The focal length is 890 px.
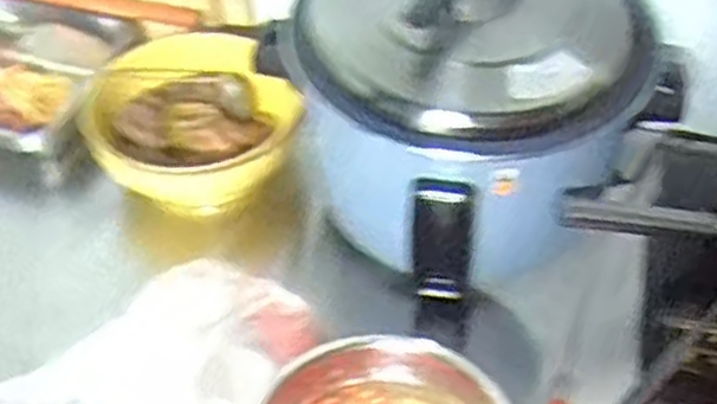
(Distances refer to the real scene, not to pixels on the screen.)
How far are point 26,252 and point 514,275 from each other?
20.83 inches

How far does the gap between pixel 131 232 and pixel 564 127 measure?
1.651ft

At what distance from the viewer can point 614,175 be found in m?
0.904

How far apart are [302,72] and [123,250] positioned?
35.0cm

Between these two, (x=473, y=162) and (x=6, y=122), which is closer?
(x=473, y=162)

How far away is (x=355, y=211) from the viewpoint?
88.1cm

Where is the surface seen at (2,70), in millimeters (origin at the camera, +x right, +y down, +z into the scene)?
(-400, -148, 1051)

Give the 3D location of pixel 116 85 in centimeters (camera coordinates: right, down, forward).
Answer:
(-25.8, -12.4, 98.5)

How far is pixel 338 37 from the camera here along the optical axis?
0.785 meters

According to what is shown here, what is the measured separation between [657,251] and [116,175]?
1.832ft

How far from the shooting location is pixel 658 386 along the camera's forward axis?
82.1 centimetres

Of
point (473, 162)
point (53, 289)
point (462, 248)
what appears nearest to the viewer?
point (473, 162)

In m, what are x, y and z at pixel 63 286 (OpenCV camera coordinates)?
(-0.319, 0.092, 0.998)

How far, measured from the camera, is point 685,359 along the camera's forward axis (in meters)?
0.819

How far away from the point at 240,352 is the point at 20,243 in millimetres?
361

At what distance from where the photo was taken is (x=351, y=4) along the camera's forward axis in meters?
0.783

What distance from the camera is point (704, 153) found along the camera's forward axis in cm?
93.3

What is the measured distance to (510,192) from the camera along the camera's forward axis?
0.774 meters

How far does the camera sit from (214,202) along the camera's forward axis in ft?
3.303

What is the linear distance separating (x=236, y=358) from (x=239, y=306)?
4.6 centimetres

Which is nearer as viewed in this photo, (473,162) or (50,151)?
(473,162)

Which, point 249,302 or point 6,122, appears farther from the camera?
point 6,122

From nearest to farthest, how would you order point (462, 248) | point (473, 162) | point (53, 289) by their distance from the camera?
point (473, 162), point (462, 248), point (53, 289)
